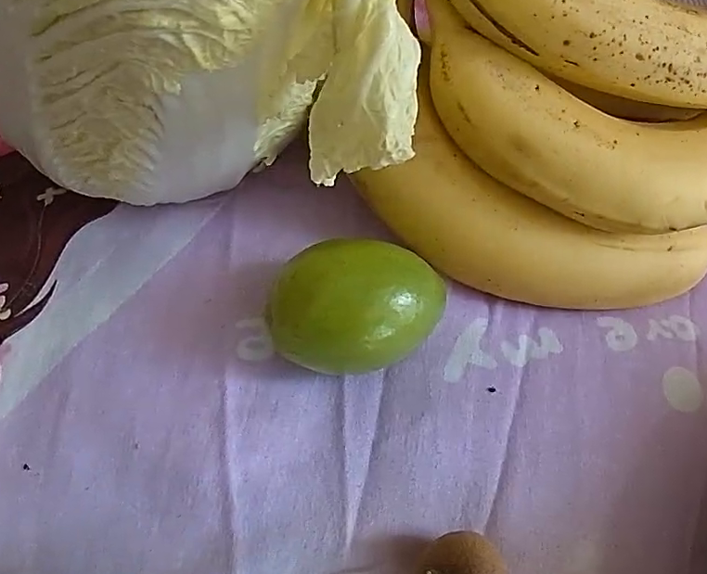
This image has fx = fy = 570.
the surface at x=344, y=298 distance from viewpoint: 15.1 cm
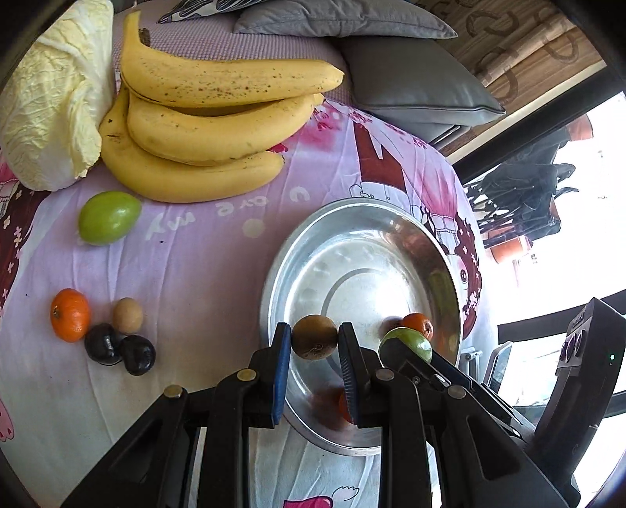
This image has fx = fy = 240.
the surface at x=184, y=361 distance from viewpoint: 14.5 cm
